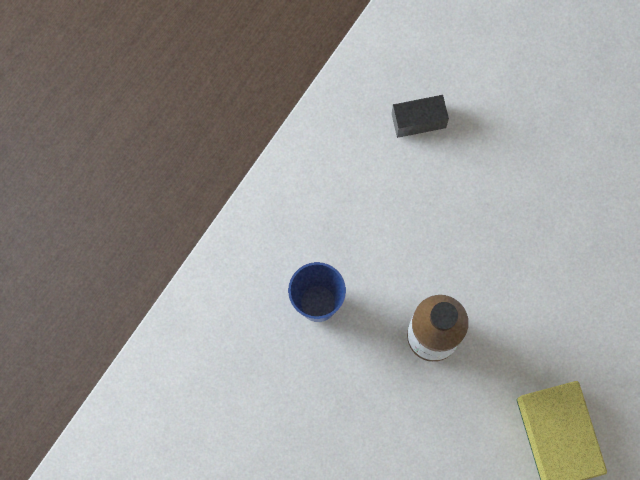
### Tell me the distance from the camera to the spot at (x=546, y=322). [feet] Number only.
4.6

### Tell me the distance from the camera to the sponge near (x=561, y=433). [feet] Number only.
4.4

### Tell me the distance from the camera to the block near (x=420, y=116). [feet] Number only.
4.6

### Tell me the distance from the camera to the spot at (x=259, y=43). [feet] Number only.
7.1

